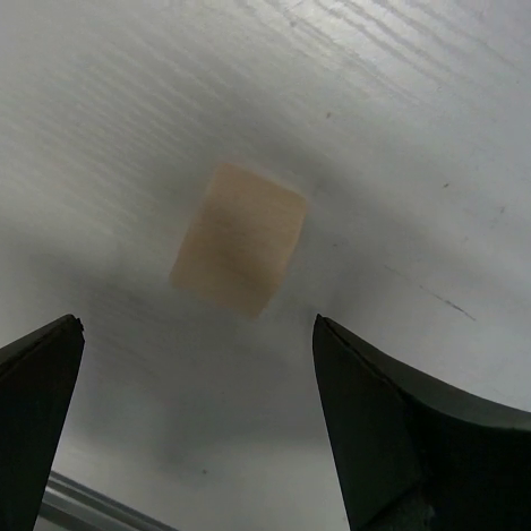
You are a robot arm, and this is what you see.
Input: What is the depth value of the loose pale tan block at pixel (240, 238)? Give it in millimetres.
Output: about 122 mm
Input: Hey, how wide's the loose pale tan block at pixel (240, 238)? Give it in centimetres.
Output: about 2.8 cm
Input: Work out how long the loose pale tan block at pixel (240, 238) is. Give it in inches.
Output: about 1.6 in
